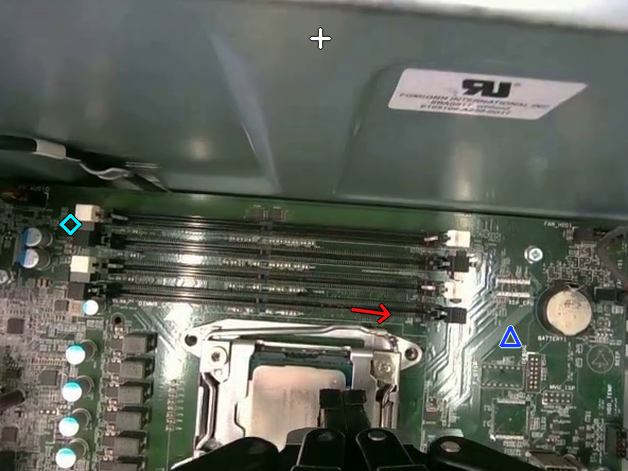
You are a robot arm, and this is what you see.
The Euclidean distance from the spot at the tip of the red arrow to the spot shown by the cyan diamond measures 142 millimetres.
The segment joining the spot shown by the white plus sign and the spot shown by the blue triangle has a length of 164 millimetres.
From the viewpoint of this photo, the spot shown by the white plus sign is 60 millimetres away.
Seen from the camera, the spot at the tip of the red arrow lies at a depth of 179 millimetres.
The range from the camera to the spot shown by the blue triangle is 181 millimetres.
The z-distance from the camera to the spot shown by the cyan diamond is 180 millimetres.
